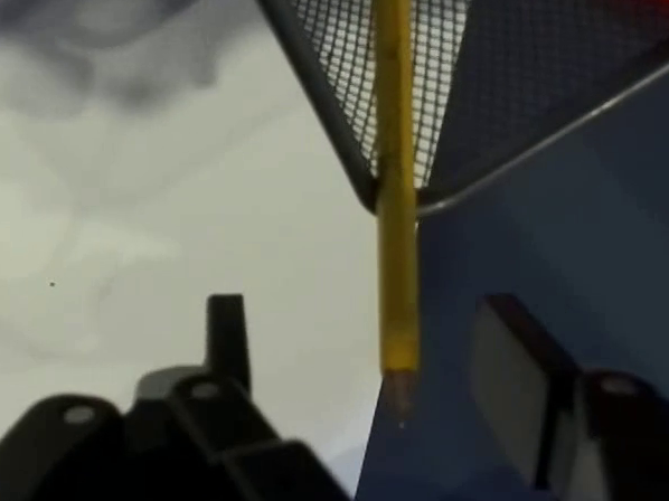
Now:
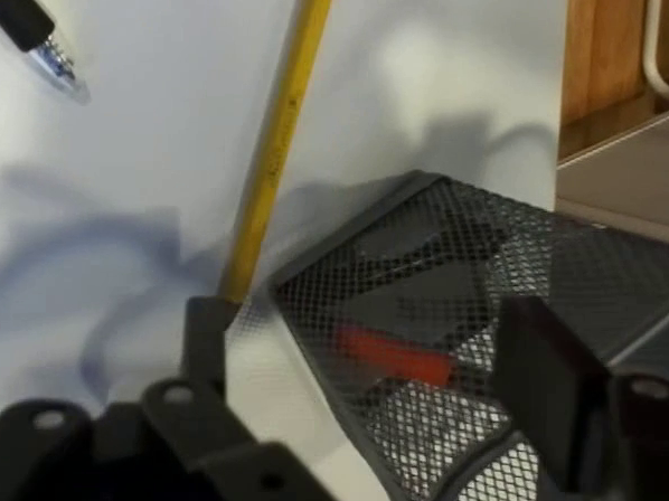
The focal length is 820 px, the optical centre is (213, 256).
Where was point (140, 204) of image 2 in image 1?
out of view
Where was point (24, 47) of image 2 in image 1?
out of view
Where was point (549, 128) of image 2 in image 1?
out of view
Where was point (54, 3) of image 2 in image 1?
out of view
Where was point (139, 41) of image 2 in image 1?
out of view
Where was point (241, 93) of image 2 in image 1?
out of view
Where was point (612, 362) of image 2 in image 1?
on the gripper
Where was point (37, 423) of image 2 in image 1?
on the gripper
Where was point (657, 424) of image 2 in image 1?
on the gripper
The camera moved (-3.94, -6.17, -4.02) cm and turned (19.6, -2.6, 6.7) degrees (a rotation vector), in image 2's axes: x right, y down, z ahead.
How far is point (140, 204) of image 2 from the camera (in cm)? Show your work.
Match in image 1: out of view, so can't triangulate
Depth by eye ≈ 24.1 cm
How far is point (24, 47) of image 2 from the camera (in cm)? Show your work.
Match in image 1: out of view, so can't triangulate
Depth by eye ≈ 20.7 cm
